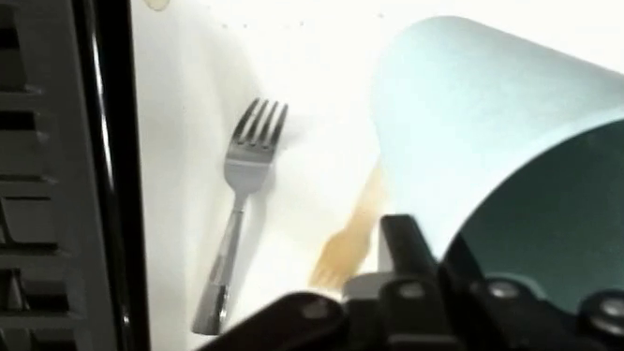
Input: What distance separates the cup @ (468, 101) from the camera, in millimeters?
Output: The cup @ (468, 101) sits about 192 millimeters away.
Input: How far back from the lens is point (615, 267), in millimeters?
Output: 221 millimeters or so.
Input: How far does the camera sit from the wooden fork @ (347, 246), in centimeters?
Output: Approximately 42.1 centimeters.
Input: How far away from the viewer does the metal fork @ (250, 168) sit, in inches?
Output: It's about 14.7 inches away.
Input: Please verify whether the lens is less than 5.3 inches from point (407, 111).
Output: no
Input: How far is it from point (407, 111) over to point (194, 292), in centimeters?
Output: They're about 25.9 centimeters apart.
